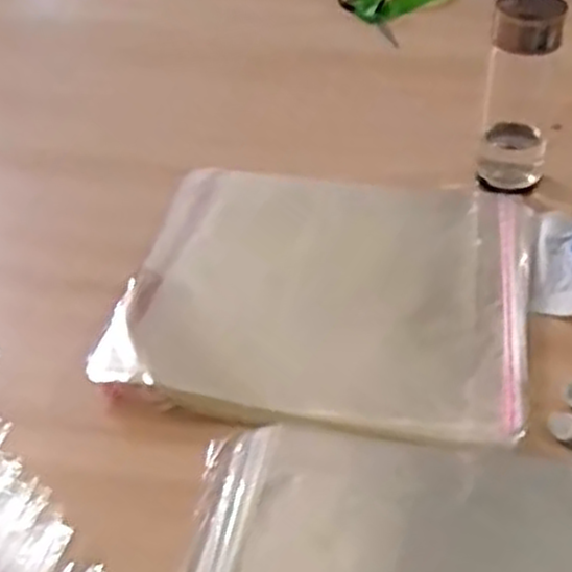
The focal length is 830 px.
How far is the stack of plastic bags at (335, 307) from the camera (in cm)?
74.4
